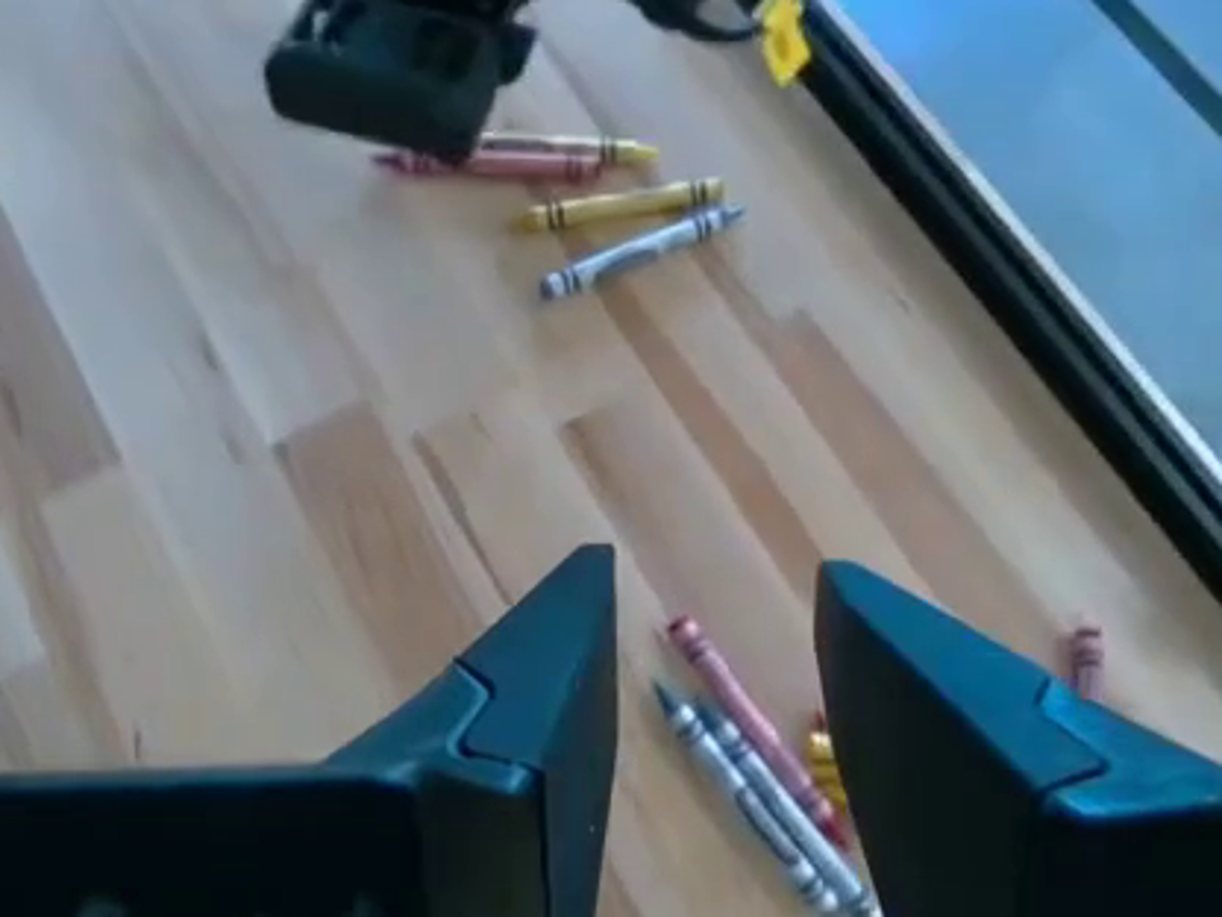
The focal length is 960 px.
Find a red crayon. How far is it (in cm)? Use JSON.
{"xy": [688, 639], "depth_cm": 32.4}
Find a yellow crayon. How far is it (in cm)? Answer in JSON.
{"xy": [682, 195], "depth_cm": 39.5}
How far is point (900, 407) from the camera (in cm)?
37.6
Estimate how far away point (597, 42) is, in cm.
42.5
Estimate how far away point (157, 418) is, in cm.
33.4
